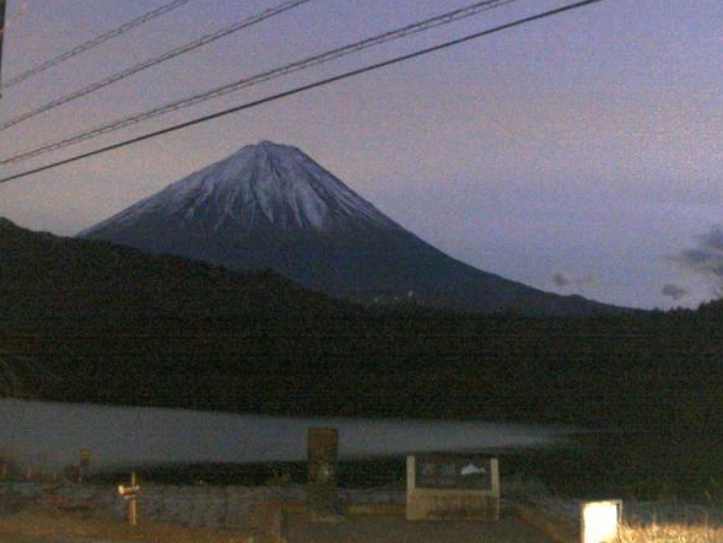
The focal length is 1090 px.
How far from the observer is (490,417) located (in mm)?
47994

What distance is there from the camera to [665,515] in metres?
18.0

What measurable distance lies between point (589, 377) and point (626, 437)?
40.5ft

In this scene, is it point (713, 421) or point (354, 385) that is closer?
point (713, 421)

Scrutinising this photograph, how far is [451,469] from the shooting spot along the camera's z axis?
54.8 ft

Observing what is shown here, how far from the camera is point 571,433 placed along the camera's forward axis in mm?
41793

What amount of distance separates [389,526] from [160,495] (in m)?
6.70

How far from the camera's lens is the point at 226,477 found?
2824 cm

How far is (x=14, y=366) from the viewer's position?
42.0 meters

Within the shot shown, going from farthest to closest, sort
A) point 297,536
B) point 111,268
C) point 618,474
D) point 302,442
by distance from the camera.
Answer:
point 111,268, point 302,442, point 618,474, point 297,536

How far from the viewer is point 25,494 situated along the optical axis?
20.8 m

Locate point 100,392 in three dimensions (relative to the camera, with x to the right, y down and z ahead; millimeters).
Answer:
(-11839, 5475, 49392)

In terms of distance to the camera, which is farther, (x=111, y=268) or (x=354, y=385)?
(x=111, y=268)

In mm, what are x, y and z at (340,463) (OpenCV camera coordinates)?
(-615, 5662, 32117)

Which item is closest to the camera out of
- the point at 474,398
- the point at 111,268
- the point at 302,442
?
the point at 302,442

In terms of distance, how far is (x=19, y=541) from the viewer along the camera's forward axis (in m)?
14.4

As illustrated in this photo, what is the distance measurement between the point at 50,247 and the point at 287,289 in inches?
720

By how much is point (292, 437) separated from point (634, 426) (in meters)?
13.3

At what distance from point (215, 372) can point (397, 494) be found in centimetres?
3424

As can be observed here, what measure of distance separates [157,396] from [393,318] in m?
19.3

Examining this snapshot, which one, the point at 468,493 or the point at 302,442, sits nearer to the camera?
the point at 468,493

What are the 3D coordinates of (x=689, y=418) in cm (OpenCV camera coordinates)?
(1293, 579, 4292)

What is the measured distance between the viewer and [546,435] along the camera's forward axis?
41.5m
